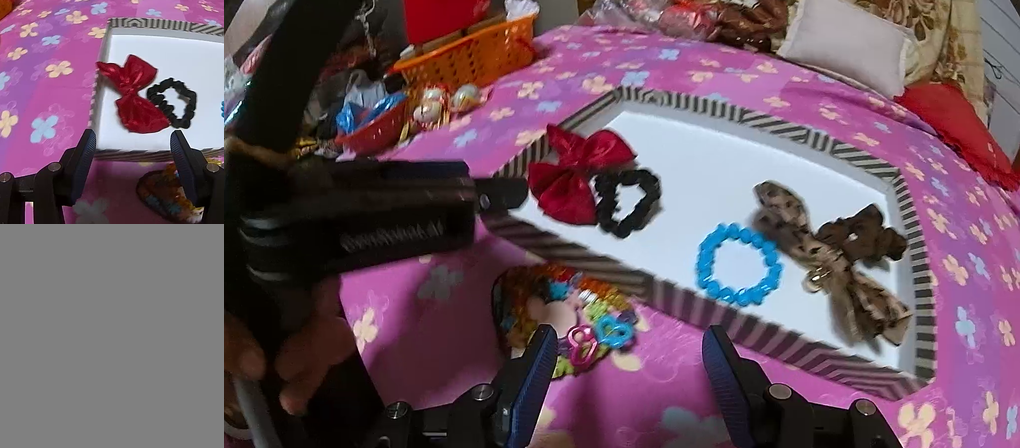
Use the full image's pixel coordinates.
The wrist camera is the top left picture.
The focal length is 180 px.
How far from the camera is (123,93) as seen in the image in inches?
7.81

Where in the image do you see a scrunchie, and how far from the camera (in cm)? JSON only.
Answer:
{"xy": [173, 103], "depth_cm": 21.1}

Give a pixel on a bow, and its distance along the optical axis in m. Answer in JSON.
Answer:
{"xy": [132, 94], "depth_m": 0.193}

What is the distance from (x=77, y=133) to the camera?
0.656 ft

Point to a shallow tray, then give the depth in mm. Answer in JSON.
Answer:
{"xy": [191, 27], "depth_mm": 262}

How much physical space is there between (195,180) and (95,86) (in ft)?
0.463

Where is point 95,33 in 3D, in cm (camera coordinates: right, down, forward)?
(-3.4, -14.7, 30.8)

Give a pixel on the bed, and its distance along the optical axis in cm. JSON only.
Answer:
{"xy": [21, 105], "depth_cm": 22.5}

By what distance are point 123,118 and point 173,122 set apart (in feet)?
0.197

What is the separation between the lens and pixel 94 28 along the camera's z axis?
1.039ft

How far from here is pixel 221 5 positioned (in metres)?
0.397

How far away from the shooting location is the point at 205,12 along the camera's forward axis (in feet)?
1.174

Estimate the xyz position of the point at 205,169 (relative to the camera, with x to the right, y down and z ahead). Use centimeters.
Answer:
(4.5, 3.0, 7.5)

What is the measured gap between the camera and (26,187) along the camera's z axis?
7.5 centimetres

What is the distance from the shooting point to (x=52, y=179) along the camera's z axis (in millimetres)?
75

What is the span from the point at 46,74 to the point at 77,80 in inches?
2.19

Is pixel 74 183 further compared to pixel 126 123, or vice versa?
pixel 126 123

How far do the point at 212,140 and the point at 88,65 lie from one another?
20.1 centimetres

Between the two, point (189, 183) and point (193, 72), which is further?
point (193, 72)

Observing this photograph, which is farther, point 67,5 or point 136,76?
point 67,5

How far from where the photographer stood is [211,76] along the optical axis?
232 mm
